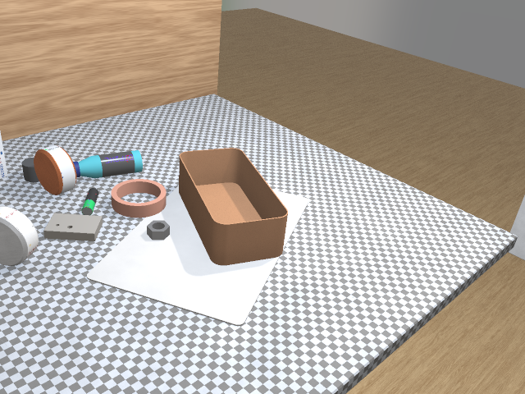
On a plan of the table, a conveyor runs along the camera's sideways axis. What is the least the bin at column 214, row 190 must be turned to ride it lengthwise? 69°
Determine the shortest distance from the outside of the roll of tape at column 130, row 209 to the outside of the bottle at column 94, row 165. 5.5 cm
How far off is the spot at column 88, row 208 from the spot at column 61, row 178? 7.3 cm
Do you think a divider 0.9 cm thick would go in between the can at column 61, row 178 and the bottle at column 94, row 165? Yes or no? yes
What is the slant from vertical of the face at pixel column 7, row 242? 0°
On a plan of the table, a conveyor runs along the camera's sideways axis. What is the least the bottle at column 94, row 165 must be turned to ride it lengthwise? 27°
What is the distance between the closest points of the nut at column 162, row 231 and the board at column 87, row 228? 7.8 cm
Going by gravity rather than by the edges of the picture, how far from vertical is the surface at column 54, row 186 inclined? 1°
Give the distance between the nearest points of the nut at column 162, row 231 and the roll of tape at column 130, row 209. 3.8 cm
